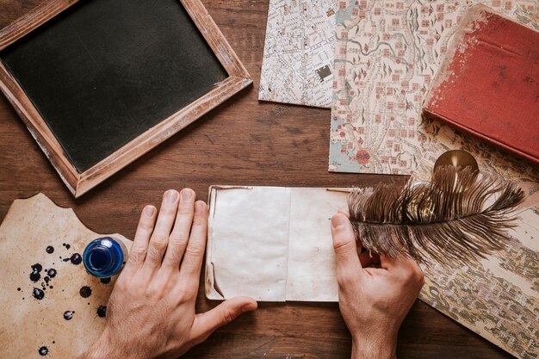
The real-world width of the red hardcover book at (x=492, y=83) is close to 133mm.
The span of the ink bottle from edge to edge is 48mm.
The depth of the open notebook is 632mm.
